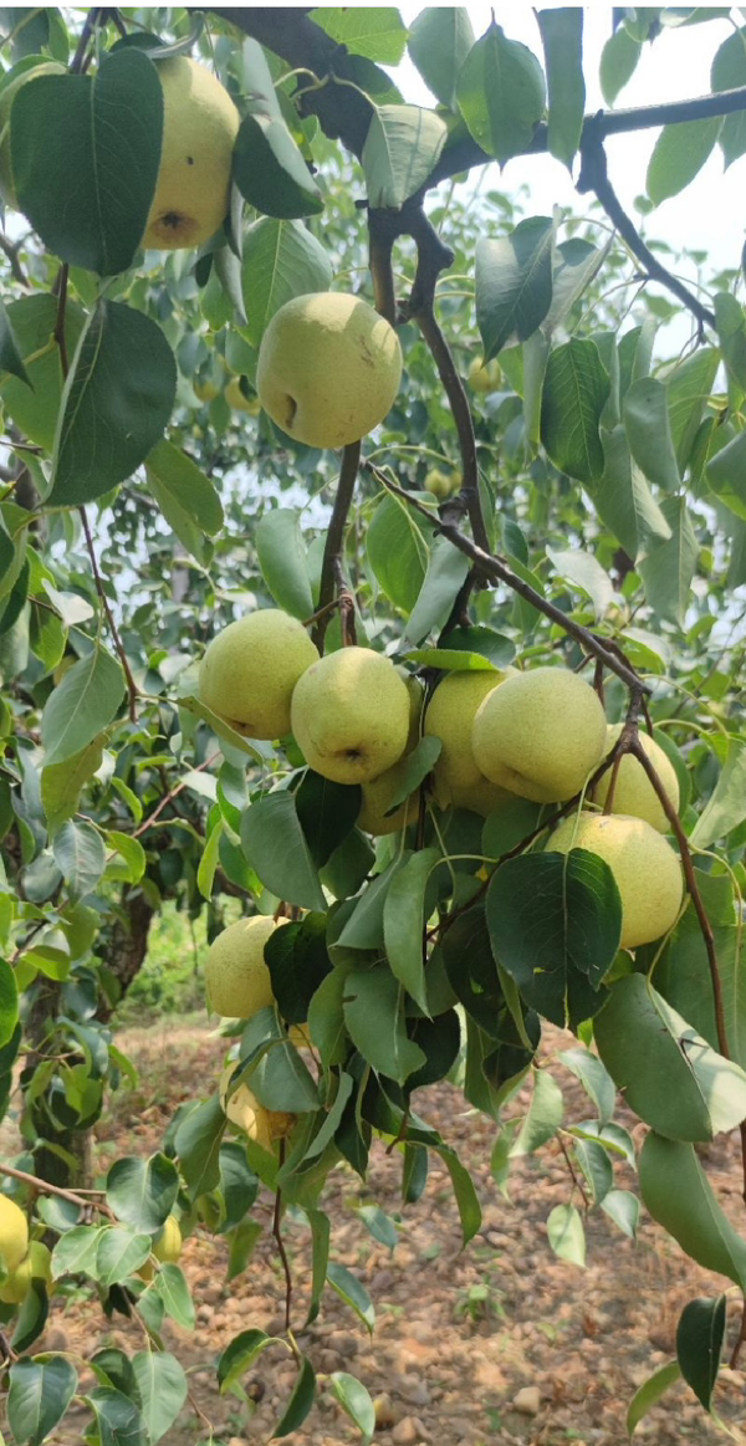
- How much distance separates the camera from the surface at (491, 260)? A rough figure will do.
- 0.66 m.
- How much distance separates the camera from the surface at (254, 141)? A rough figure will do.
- 0.55 m.
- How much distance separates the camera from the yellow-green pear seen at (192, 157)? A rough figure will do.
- 0.55 m.
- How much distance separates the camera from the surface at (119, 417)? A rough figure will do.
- 0.51 m.
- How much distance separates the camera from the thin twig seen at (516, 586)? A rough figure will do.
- 0.70 m.
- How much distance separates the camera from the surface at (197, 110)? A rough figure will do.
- 0.55 m.
